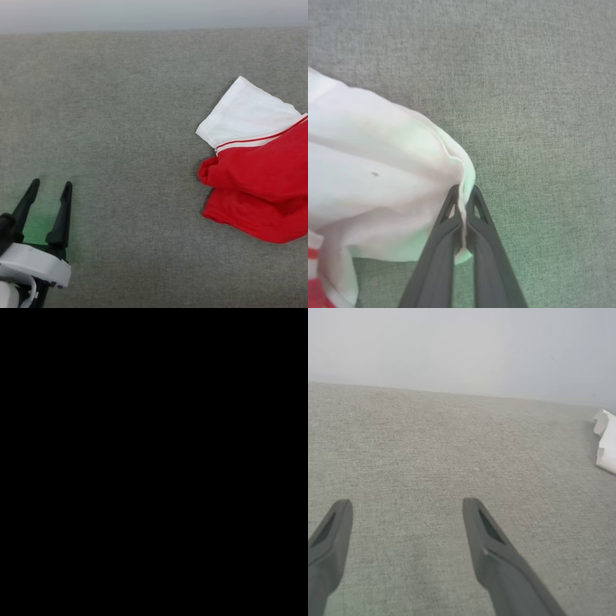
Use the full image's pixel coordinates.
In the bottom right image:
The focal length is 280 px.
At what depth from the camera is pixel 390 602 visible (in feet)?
0.417

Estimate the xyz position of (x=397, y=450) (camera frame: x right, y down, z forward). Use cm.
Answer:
(-5.0, -0.9, 21.2)

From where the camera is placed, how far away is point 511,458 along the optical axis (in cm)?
24.0

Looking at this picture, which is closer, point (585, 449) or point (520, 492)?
point (520, 492)

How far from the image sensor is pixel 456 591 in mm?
141

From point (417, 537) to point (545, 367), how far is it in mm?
525

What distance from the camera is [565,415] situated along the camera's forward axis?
1.115 feet

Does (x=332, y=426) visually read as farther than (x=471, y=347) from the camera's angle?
No

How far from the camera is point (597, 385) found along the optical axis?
0.670 meters

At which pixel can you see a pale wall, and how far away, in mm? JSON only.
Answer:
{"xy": [390, 322], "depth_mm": 429}

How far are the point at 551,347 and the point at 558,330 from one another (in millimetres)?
31

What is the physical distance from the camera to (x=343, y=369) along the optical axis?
0.448 meters

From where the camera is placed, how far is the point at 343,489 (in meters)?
0.169

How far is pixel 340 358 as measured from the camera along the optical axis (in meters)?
0.435

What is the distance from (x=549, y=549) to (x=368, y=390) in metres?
0.223

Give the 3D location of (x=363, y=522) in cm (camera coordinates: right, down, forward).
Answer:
(-5.6, 3.5, 15.4)

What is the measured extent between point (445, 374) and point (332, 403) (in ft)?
1.009

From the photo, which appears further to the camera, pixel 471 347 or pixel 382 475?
pixel 471 347
